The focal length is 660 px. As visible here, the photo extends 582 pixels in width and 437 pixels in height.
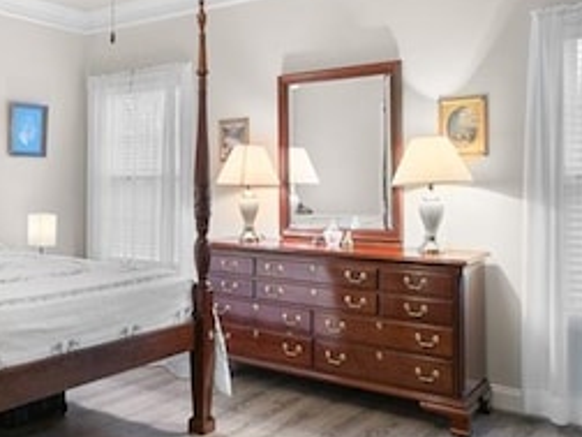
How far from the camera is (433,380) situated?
3698mm

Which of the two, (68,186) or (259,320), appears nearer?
(259,320)

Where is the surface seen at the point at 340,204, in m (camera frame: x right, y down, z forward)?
(0.29, -0.10, 4.46)

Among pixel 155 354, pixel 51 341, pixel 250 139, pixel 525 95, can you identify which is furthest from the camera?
pixel 250 139

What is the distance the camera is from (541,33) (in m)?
3.80

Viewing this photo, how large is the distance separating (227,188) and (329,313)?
1432 mm

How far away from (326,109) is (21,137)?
2.49 metres

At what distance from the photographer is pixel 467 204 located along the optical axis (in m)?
4.13

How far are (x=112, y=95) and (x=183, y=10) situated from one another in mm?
953

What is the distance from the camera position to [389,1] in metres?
4.29

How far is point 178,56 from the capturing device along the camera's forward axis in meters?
5.12

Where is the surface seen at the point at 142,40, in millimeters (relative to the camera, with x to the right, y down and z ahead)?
(-1254, -1483, 5312)

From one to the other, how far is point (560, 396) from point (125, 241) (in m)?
3.25

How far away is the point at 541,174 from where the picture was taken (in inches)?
151

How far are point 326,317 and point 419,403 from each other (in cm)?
65

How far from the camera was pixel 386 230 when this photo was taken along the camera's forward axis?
431cm

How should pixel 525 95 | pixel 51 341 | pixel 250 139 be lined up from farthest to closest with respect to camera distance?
pixel 250 139
pixel 525 95
pixel 51 341

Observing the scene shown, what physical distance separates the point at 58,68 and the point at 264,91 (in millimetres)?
1942

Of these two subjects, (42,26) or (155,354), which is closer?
(155,354)

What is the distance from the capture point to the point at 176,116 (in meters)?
5.06

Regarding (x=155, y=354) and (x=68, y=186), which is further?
(x=68, y=186)

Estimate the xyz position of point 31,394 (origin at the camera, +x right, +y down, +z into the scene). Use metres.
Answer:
(-1.04, 0.70, 2.54)

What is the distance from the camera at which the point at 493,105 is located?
13.2 ft
